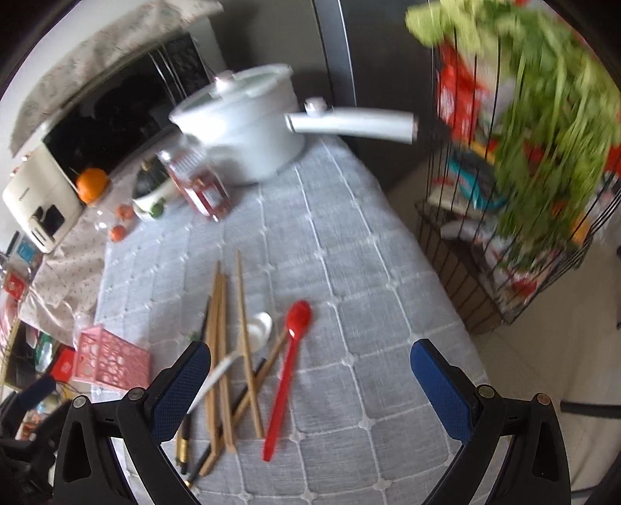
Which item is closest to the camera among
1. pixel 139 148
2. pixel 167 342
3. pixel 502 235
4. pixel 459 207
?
pixel 502 235

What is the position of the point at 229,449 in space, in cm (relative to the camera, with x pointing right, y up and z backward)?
(-8.9, -18.8, -19.5)

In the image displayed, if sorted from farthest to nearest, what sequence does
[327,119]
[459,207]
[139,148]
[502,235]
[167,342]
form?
1. [139,148]
2. [459,207]
3. [327,119]
4. [167,342]
5. [502,235]

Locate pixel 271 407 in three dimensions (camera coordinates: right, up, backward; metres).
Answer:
(-0.043, -0.142, -0.225)

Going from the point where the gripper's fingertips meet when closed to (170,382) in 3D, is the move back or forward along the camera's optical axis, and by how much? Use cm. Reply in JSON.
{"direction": "back", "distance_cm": 5.7}

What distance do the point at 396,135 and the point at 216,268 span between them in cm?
33.0

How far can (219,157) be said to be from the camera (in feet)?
1.124

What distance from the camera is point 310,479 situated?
0.172 m

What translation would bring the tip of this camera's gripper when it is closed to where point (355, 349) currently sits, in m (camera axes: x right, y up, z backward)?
(0.045, -0.043, -0.112)

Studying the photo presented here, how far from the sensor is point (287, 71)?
0.944 ft

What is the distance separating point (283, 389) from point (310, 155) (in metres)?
0.403

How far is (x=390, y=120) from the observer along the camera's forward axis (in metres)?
0.280

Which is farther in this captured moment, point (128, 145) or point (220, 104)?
point (128, 145)

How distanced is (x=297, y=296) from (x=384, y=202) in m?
0.191

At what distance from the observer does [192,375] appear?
8.8 cm

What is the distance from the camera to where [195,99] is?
12.92 inches

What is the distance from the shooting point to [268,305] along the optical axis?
0.289 meters

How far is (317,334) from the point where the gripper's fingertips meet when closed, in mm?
133

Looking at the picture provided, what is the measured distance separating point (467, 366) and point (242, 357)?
25.2 cm

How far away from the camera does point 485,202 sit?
10.41 inches

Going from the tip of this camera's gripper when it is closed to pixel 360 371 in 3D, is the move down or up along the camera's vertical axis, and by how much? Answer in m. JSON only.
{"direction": "down", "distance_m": 0.063}

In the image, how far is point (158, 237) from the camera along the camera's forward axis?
1.324 feet

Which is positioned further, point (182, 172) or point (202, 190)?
point (202, 190)

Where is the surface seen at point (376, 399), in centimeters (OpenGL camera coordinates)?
(6.3, -12.4, -20.7)

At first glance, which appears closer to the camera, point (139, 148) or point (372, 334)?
point (372, 334)

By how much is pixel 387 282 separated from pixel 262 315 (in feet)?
0.495

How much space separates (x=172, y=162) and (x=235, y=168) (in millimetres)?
110
